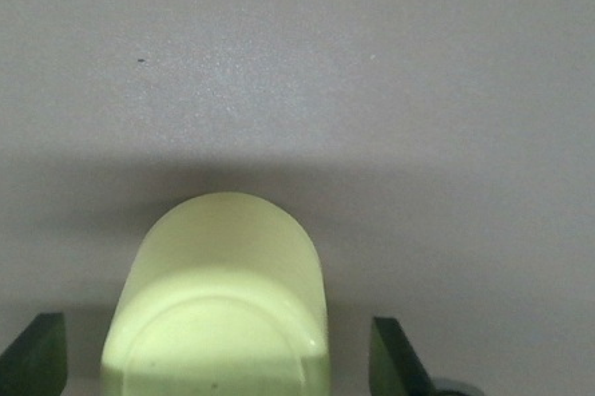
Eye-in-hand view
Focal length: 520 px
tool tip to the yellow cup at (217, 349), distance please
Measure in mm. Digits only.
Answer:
43
